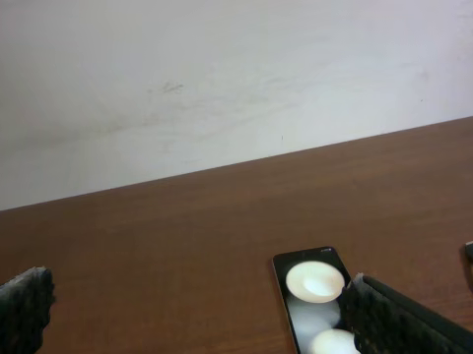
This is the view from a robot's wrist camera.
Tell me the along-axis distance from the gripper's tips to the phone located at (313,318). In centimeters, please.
Something like 13.4 cm.
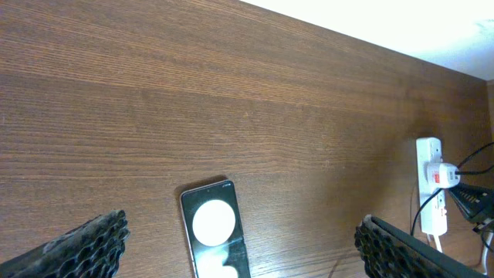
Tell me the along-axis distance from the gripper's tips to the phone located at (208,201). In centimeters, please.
Something like 17.7 cm.
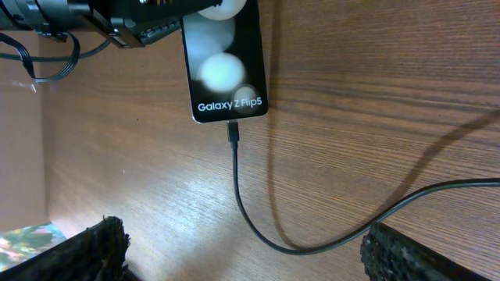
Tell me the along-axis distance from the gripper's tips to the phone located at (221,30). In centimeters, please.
Something like 16.8 cm.
